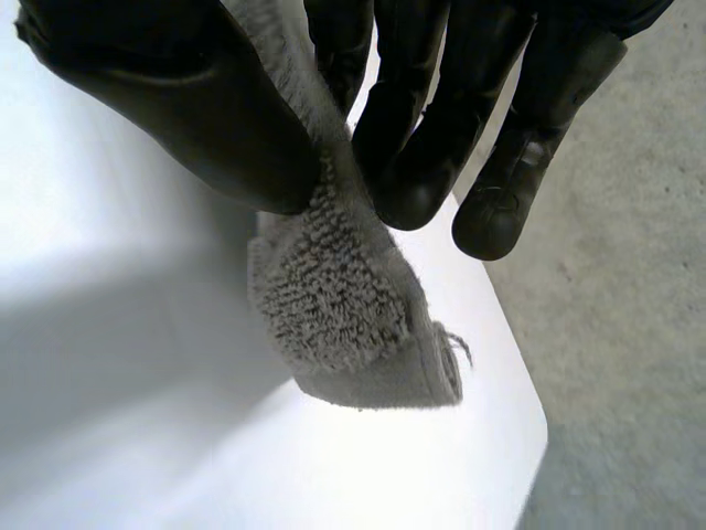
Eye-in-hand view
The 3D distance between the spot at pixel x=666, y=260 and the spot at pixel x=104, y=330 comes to 64.2 centimetres.
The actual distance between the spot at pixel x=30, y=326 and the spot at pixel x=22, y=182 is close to 7.7 centimetres.
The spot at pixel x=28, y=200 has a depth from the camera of 22.4 centimetres.
